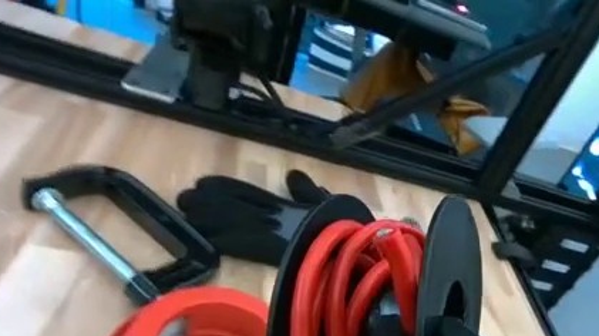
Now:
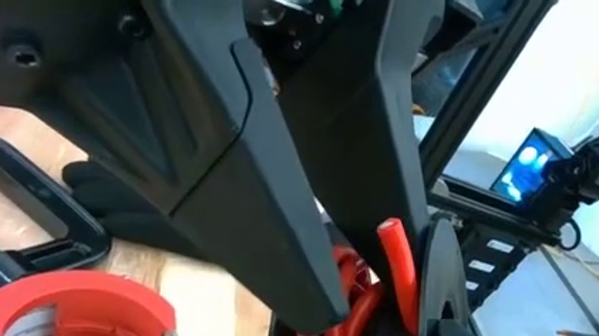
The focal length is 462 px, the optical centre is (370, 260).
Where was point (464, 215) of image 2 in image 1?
[536, 216]
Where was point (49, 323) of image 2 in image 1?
[181, 332]
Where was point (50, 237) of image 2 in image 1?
[172, 256]
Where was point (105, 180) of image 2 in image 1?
[213, 204]
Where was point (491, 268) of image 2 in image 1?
[566, 268]
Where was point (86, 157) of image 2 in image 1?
[193, 184]
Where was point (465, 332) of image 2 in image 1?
on the gripper
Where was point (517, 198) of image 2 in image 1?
[591, 197]
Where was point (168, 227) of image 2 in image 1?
[266, 243]
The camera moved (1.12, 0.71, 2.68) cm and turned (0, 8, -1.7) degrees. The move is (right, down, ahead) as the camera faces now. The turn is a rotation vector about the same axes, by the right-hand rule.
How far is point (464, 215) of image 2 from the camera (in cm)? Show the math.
Match in image 1: (536, 216)
Lens distortion: small
Without the rotation = (536, 216) rotated by (0, -8, 1.7) degrees = (467, 222)
Shift in y = 222 − 215 = 7 px, too small to triangulate
Depth by eye ≈ 65.2 cm
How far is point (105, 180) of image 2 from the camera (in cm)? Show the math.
Match in image 1: (213, 204)
Lens distortion: small
Without the rotation = (213, 204) rotated by (0, -8, 1.7) degrees = (139, 195)
Shift in x = 139 − 105 = 34 px
Pixels from centre = 139 − 370 = -231 px
Depth = (focal length × move right − pixels from centre × move ahead) ÷ shift = (462 × 1.12 − (-231) × 2.68) ÷ 34 = (517.44 − (-619.08)) ÷ 34 = 1136.52 ÷ 34 = 33.4 cm
